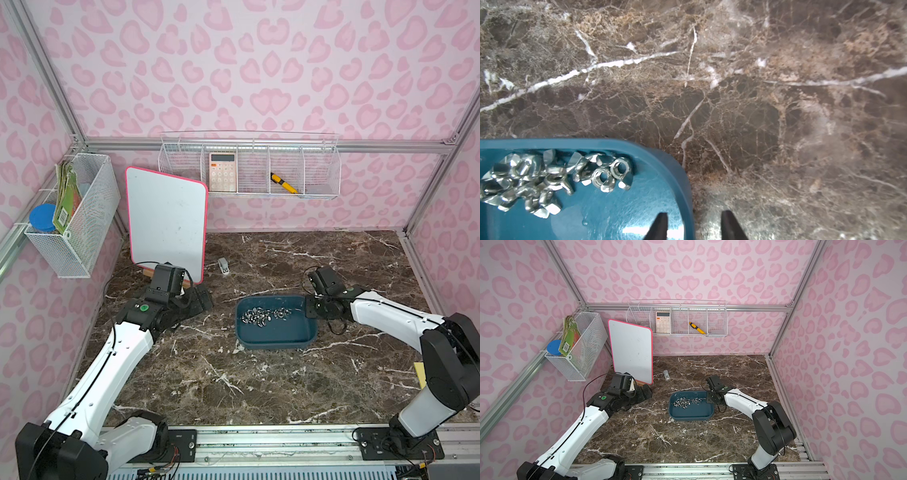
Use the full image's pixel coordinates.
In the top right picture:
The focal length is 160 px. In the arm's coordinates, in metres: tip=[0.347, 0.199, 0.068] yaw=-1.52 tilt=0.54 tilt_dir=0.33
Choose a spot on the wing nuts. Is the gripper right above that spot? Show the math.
Wing nuts: at (546, 180)
Going straight down, the gripper lands at: (691, 222)
Offset right in the picture ~ -0.153 m
Offset up in the picture ~ 0.007 m
Picture right, in the arm's axes = (cos(yaw), sin(yaw)) = (cos(-1.52), sin(-1.52)) = (0.051, -0.999)
Picture up, in the arm's axes = (-sin(yaw), cos(yaw)) = (0.999, 0.051)
Move = offset right * picture right + offset up * picture up = -0.153 * (0.051, -0.999) + 0.007 * (0.999, 0.051) = (-0.001, 0.153) m
New position = tip + move = (0.347, 0.199) + (-0.001, 0.153) = (0.346, 0.352) m
Length of the move = sqrt((-0.001)**2 + 0.153**2) = 0.153 m
Lined up (within 0.02 m)? 0.153 >= 0.02, so no
